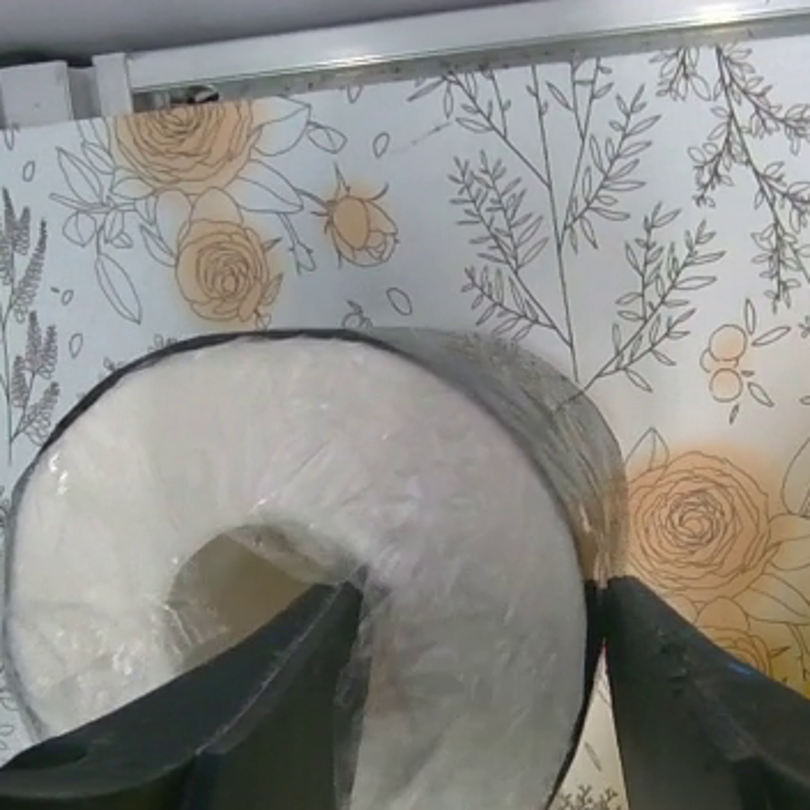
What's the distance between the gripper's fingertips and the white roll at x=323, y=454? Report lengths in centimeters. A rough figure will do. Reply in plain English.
The white roll is 4 cm away.
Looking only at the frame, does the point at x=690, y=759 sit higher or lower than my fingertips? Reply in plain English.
The point at x=690, y=759 is lower in the frame.
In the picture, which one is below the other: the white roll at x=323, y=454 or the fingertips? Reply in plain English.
In the picture, the fingertips are below the white roll at x=323, y=454.
